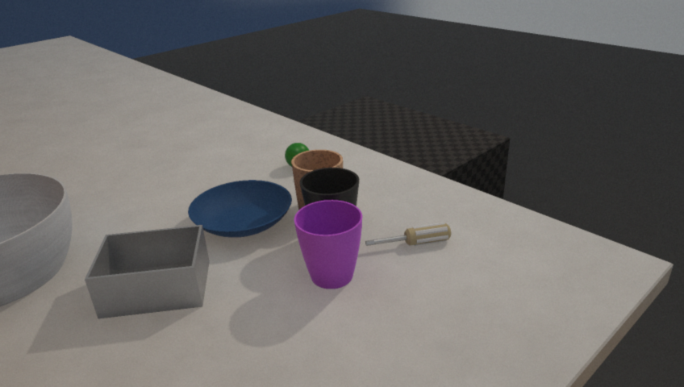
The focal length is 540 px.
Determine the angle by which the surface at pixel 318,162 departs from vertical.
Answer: about 2 deg
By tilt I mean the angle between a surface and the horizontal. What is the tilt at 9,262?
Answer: about 83 deg
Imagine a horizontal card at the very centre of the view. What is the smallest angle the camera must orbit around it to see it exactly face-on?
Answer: about 61 deg
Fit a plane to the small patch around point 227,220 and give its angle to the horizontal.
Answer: about 0 deg
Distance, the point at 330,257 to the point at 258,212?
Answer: about 0.203 m
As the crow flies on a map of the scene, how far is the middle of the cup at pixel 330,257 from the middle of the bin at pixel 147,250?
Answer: about 0.192 m
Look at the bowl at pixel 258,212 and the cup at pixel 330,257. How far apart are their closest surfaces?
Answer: about 0.071 m
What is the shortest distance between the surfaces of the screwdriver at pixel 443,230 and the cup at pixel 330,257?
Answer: about 0.032 m
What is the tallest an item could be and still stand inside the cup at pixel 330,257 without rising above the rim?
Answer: about 0.070 m
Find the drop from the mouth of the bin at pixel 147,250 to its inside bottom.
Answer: about 0.048 m
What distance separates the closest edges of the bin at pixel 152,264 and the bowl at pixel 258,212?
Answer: about 0.022 m
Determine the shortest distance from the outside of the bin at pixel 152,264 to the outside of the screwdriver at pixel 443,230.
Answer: about 0.183 m
